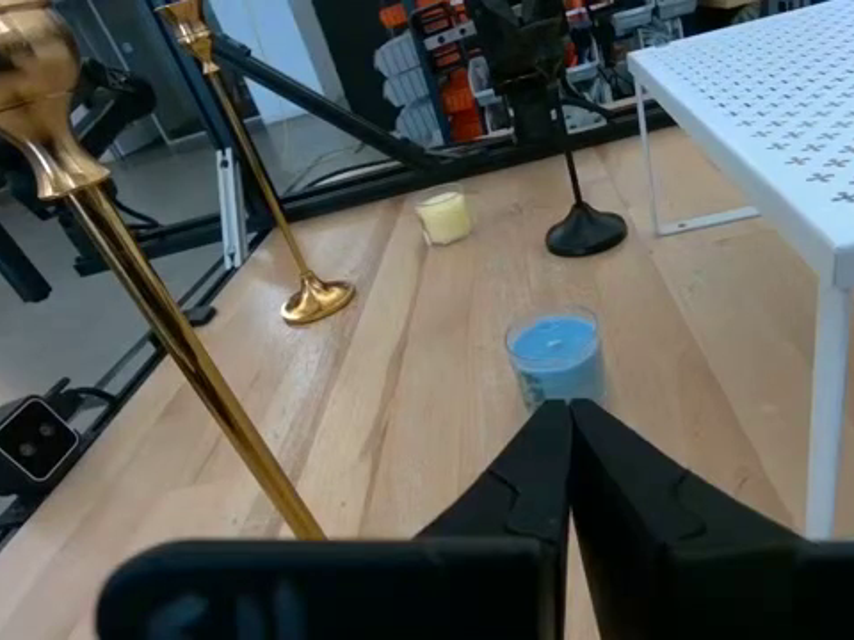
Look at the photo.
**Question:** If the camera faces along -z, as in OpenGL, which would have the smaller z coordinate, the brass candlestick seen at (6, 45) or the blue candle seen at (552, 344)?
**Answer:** The blue candle

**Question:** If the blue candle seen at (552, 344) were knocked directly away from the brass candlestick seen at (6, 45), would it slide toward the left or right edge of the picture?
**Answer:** Right

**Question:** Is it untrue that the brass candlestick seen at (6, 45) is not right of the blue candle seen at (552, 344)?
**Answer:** No

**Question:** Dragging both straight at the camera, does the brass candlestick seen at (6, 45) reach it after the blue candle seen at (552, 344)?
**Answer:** No

